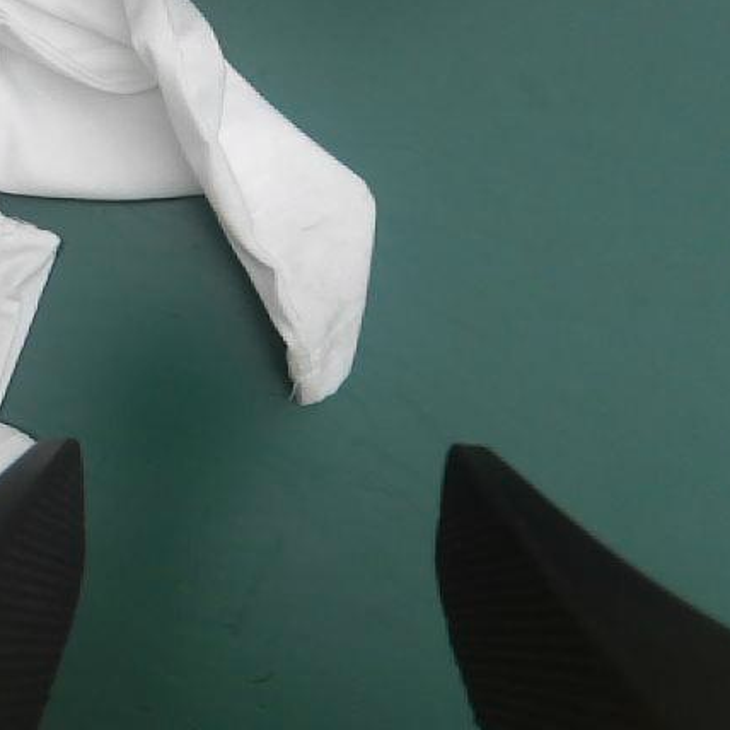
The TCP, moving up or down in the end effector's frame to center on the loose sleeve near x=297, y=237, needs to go 0.02 m down.
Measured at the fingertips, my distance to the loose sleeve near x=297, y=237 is 0.20 m.
